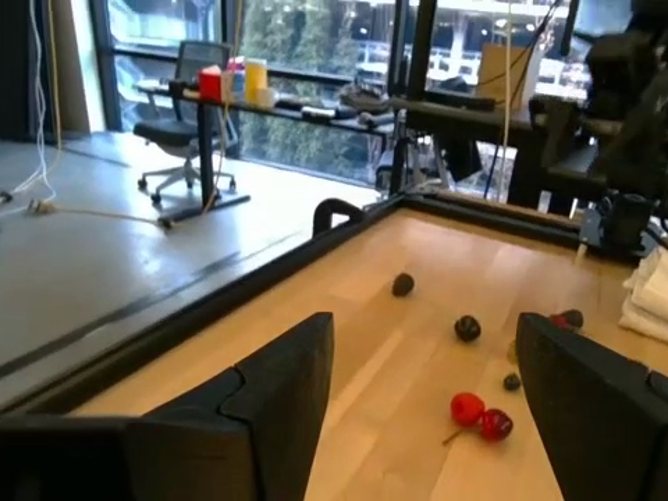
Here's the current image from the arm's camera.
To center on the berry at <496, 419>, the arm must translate right.
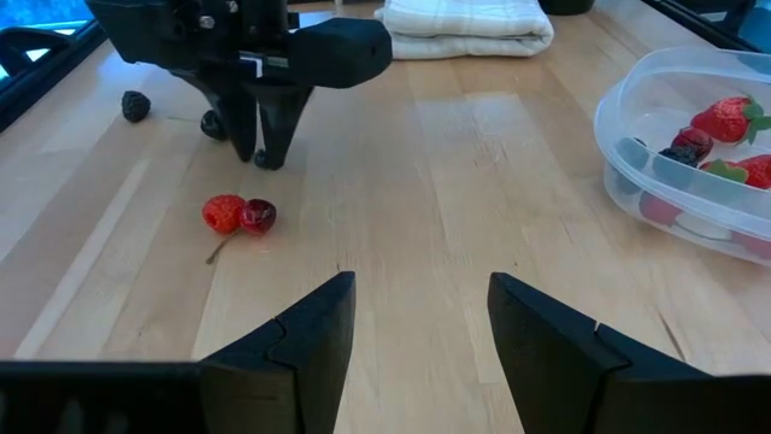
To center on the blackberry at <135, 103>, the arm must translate left.
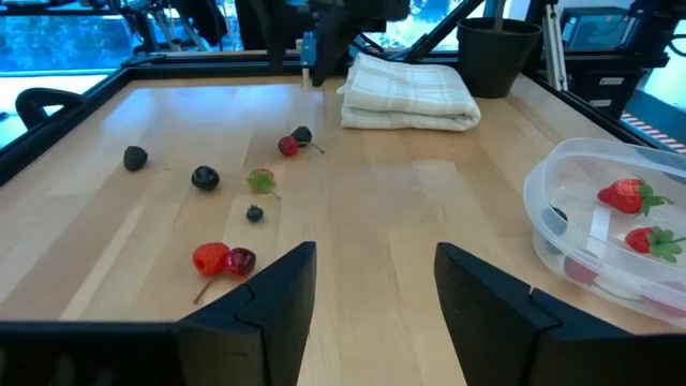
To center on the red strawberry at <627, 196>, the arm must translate right.
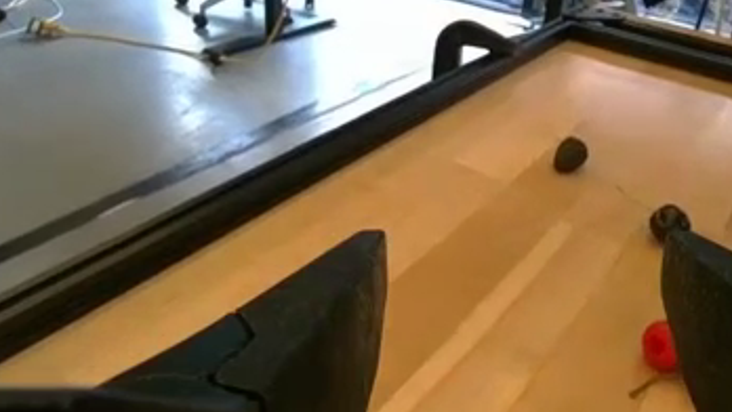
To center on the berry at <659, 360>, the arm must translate right.
